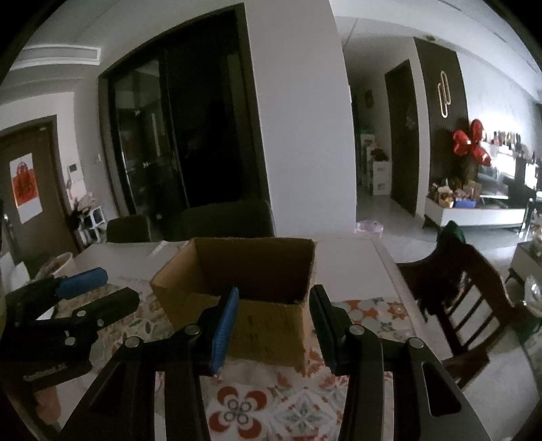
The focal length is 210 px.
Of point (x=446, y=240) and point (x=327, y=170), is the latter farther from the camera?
yes
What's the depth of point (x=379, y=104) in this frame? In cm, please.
277
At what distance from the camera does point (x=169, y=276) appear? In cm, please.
31
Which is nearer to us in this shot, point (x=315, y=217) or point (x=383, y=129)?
point (x=315, y=217)
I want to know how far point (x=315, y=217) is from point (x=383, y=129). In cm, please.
270
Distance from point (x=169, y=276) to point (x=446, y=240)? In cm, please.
66
